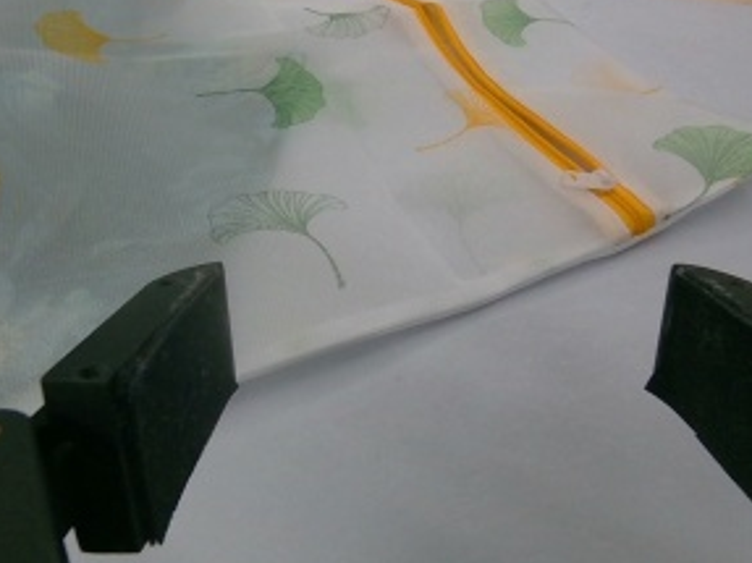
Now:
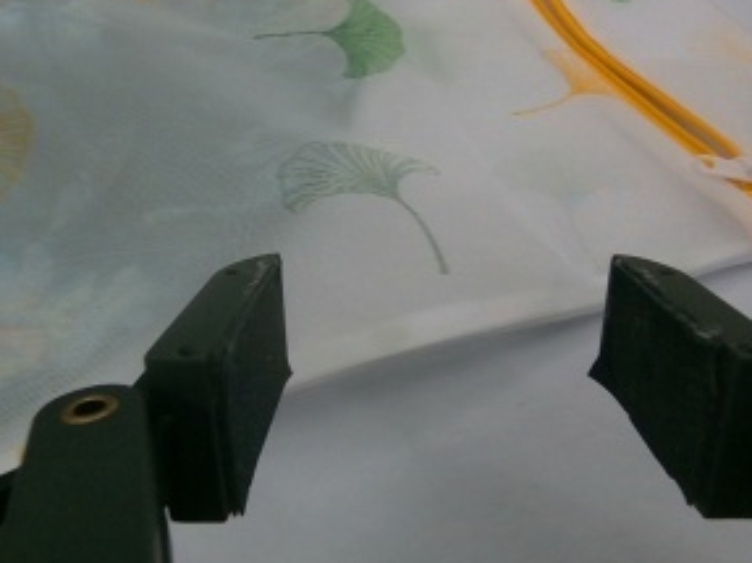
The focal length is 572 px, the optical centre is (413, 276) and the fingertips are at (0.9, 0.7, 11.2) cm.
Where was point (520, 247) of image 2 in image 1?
[411, 261]
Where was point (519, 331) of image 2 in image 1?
[404, 329]
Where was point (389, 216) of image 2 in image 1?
[300, 244]
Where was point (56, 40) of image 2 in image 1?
[17, 104]
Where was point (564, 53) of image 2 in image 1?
[465, 92]
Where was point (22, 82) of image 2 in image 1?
out of view
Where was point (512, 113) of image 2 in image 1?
[415, 149]
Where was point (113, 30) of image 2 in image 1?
[68, 93]
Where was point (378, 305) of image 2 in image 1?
[285, 318]
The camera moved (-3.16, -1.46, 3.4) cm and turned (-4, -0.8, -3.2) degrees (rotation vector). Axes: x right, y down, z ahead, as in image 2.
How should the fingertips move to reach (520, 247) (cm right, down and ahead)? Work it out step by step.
In image 1: (411, 261)
Lens distortion: small
Without the rotation = (411, 261) rotated by (4, 0.8, 3.2) degrees = (421, 221)
Disparity in x = 421 - 520 = -99 px
Pixels from centre = 421 - 413 = 8 px
Depth = (focal length × move right - pixels from centre × move ahead) / disparity = (572 × (-3.16) - 8 × 3.4) / (-99) = (-1807.52 - 27.2) / (-99) = -1834.72 / (-99) = 18.5 cm
Right of the camera = (x - centre x) × depth / focal length = (520 - 413) × 18.5 / 572 = 3.5 cm
Down from the camera = (y - centre y) × depth / focal length = (247 - 276) × 18.5 / 572 = -0.9 cm
Offset = (right, down, depth) - fingertips = (3.5, -0.9, 18.5) - (0.9, 0.7, 11.2) = (2.6, -1.6, 7.3) cm
Would the fingertips close on that exact spot? no
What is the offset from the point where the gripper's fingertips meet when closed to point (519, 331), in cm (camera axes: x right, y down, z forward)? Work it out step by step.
In image 1: (404, 329)
Lens distortion: small
Without the rotation = (404, 329) rotated by (4, 0.8, 3.2) degrees = (410, 289)
Disparity in x = 410 - 519 = -109 px
Pixels from centre = 410 - 413 = -3 px
Depth = (focal length × move right - pixels from centre × move ahead) / disparity = (572 × (-3.16) - (-3) × 3.4) / (-109) = (-1807.52 - (-10.2)) / (-109) = -1797.32 / (-109) = 16.5 cm
Right of the camera = (x - centre x) × depth / focal length = (519 - 413) × 16.5 / 572 = 3.1 cm
Down from the camera = (y - centre y) × depth / focal length = (331 - 276) × 16.5 / 572 = 1.6 cm
Offset = (right, down, depth) - fingertips = (3.1, 1.6, 16.5) - (0.9, 0.7, 11.2) = (2.2, 0.9, 5.3) cm
Would the fingertips close on that exact spot? no
